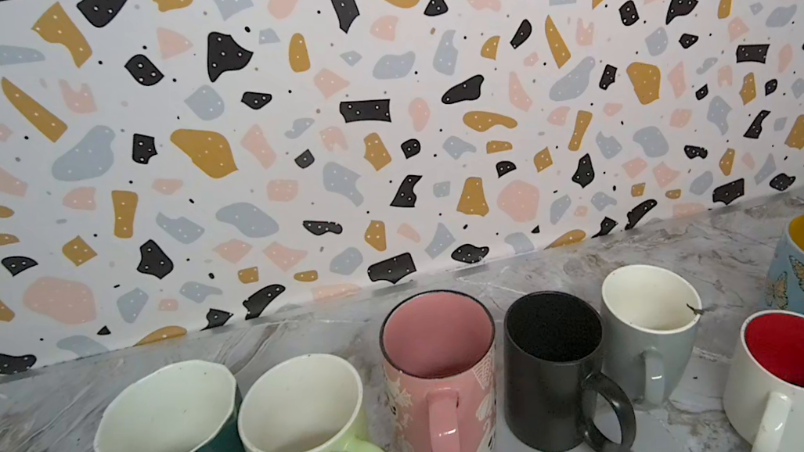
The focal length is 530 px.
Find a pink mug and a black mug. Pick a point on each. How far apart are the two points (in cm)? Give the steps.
Pink mug: at (438, 328), depth ≈ 43.9 cm
Black mug: at (553, 328), depth ≈ 47.3 cm
Offset across the image ≈ 10.1 cm
Depth offset = 47.3 - 43.9 = 3.4 cm
Straight-line distance = √(offset across the image² + depth offset²) = √(10.1² + 3.4²) = 10.7 cm
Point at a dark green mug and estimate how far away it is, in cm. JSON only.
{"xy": [193, 416], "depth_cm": 39.0}
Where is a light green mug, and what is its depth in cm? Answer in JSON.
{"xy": [303, 419], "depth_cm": 40.8}
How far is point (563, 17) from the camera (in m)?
0.587
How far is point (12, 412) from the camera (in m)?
0.490
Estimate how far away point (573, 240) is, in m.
0.725
